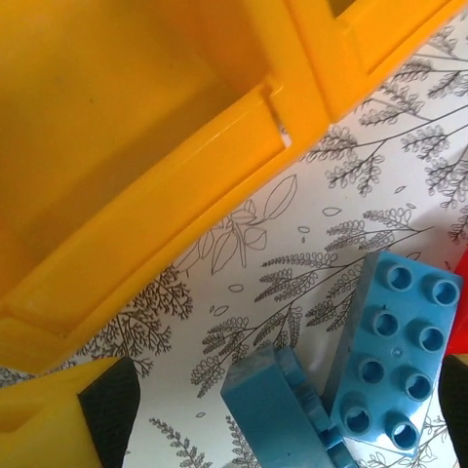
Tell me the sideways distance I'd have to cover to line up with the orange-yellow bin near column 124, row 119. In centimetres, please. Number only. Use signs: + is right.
-6.3

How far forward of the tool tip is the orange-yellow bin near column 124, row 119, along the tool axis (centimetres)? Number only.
8.4

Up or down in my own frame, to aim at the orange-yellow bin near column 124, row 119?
up

